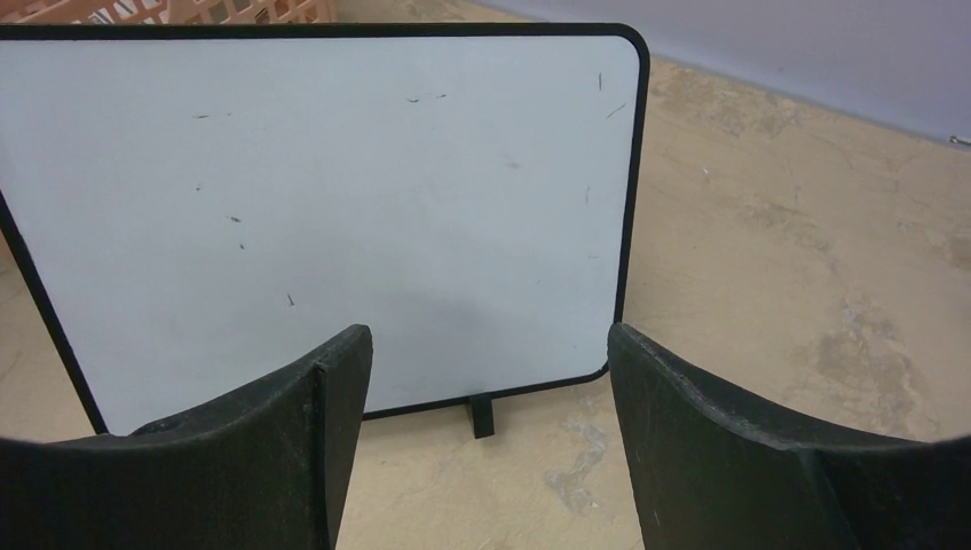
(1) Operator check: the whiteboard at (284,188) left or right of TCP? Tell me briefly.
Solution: Measured against the claw, the whiteboard at (284,188) lies left.
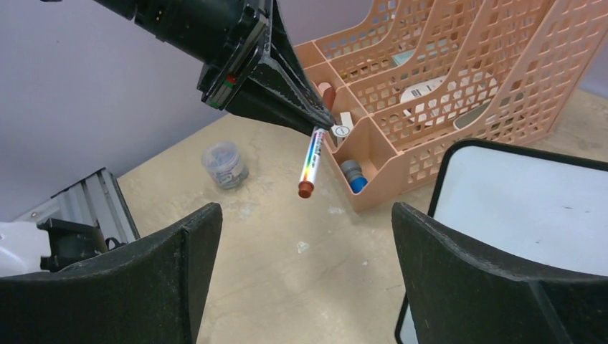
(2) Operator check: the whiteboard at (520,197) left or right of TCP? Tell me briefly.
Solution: Measured against the claw, the whiteboard at (520,197) lies right.
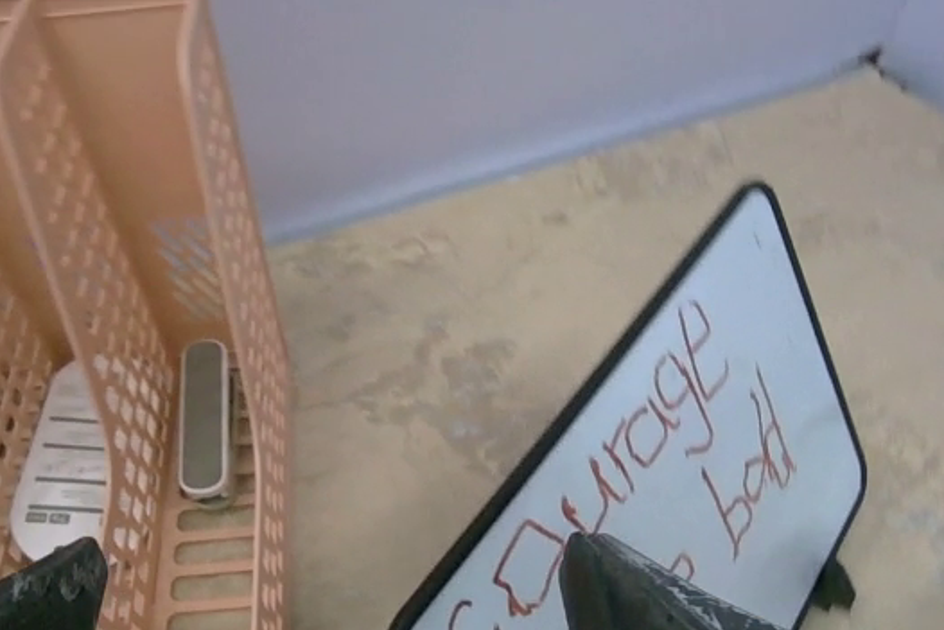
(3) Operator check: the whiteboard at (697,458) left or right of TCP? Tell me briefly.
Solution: Measured against the claw, the whiteboard at (697,458) lies right.
